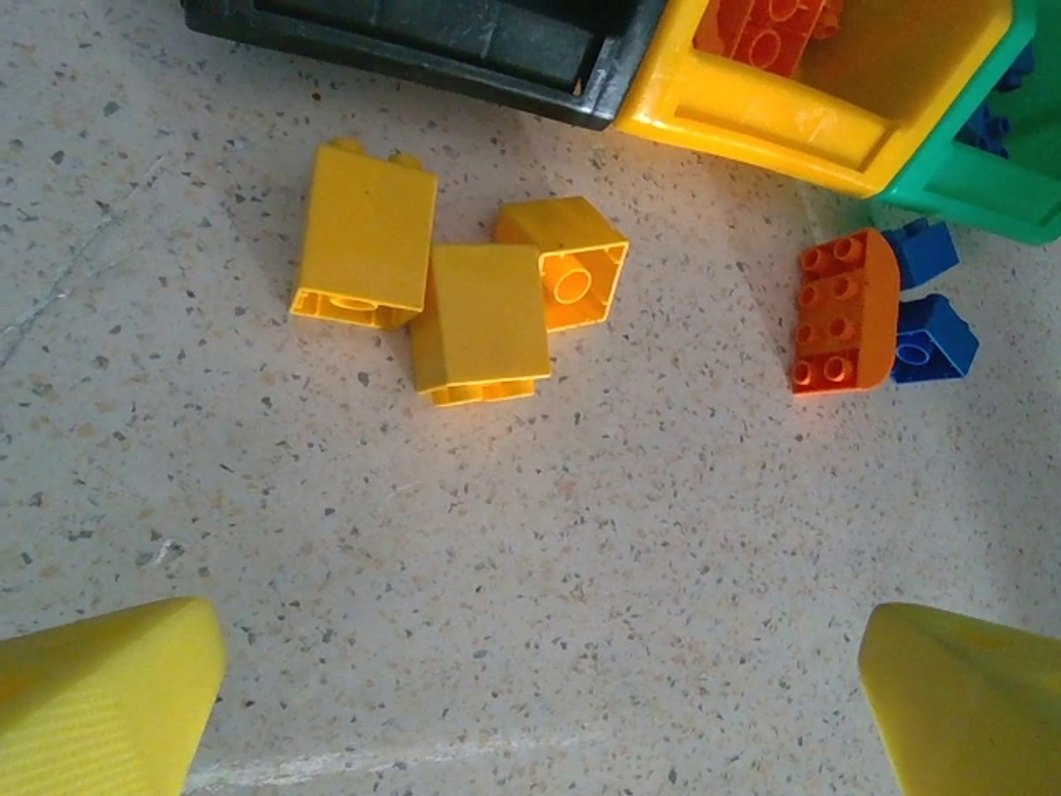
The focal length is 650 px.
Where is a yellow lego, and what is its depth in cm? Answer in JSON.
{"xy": [367, 247], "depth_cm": 16.4}
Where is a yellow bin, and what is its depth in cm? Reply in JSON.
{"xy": [838, 125], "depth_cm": 22.4}
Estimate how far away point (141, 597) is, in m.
0.16
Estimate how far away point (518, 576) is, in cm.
20.8
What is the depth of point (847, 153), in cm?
23.3
